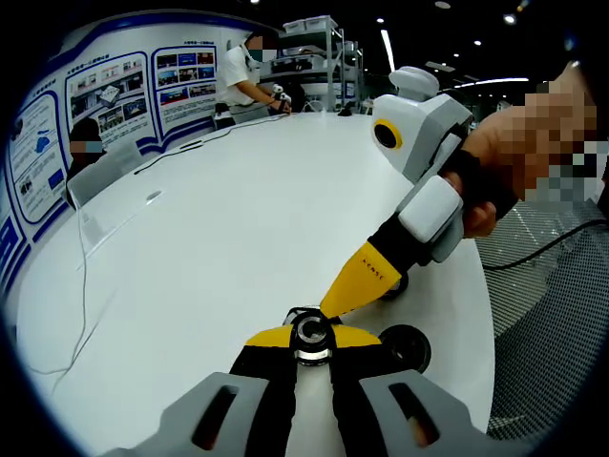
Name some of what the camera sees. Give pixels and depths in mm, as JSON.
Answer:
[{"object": "small metal wheel", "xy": [310, 330], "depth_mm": 126}]

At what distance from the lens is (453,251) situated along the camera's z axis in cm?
19.2

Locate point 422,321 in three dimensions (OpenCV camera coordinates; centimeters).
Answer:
(9.7, 7.6, 13.4)

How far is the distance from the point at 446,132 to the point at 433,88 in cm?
5.0

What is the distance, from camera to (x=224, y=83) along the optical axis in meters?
1.051

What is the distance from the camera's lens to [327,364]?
0.384 ft

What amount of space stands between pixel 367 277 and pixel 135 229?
14.92 inches

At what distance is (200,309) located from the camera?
0.511ft

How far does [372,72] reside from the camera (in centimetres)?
426.8

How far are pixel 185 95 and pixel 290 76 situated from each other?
133.6cm

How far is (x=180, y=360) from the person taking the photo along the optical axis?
115 millimetres

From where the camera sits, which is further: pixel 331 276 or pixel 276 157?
pixel 276 157

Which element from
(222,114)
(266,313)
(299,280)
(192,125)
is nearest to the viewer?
(266,313)

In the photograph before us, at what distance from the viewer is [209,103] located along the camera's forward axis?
2.082 meters

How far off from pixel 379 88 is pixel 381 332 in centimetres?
628.1

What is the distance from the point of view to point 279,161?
0.444 m

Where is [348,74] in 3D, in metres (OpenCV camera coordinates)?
(0.748, -2.682, 2.713)

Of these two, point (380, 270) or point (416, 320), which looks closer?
point (380, 270)
